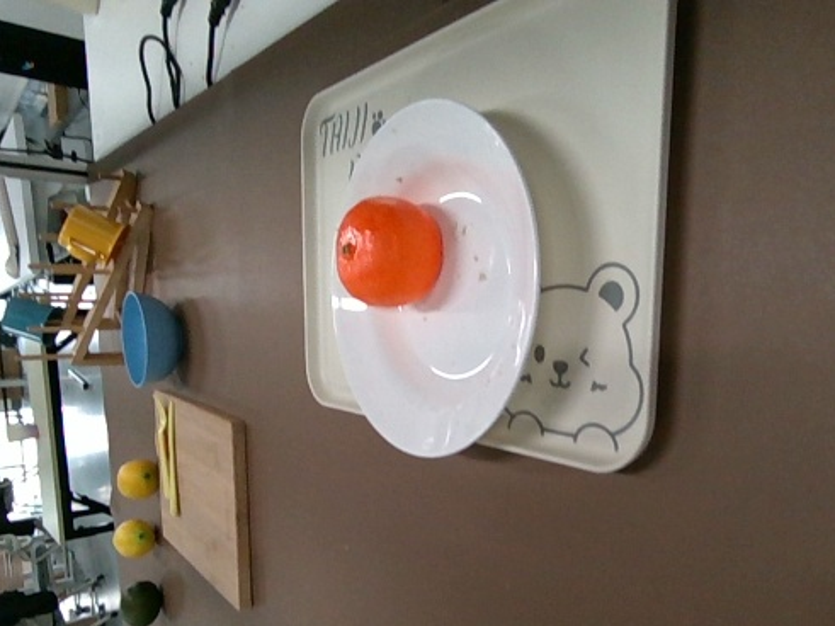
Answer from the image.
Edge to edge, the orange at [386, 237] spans 0.069 meters.
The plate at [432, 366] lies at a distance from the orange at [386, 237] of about 0.102 meters.
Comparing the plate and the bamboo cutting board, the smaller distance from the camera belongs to the plate.
